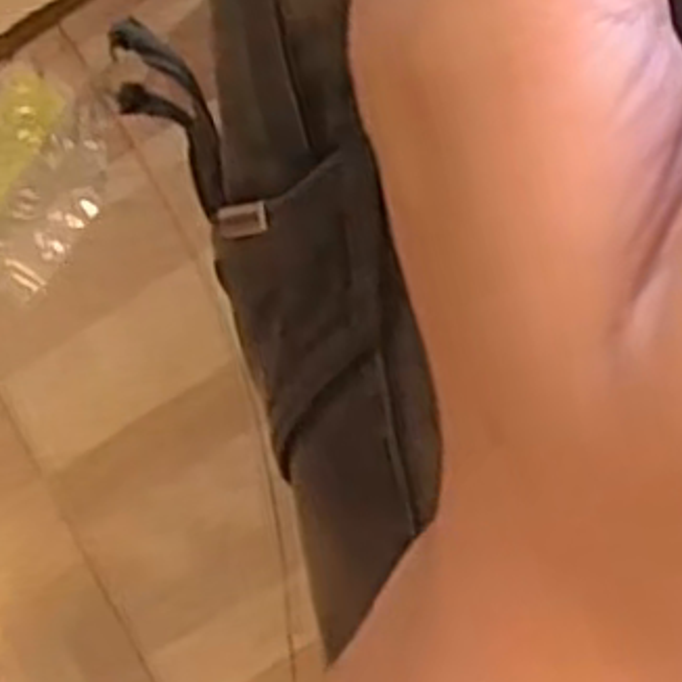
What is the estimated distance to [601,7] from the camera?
141mm

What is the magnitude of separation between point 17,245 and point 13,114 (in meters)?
0.056

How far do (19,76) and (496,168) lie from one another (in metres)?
0.475

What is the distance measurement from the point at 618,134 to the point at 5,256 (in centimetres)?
48.5

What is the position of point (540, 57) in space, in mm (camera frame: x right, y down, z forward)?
(20, -28, 140)

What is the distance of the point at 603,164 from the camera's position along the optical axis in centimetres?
13.9

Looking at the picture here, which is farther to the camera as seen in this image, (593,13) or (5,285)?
(5,285)

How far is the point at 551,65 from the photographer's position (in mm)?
140

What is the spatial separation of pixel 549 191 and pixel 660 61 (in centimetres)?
1.7

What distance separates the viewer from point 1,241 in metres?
0.593

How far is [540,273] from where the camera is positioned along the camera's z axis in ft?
0.467

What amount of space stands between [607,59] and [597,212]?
15mm

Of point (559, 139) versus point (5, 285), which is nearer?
point (559, 139)

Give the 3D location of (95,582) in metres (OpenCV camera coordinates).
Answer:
(-0.103, 0.101, 0.582)

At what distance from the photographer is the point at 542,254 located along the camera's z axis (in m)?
0.142

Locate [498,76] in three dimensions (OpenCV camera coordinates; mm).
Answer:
(16, -26, 141)

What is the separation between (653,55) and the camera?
142 mm

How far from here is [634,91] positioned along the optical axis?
14.0 centimetres

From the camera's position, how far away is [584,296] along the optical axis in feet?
0.458
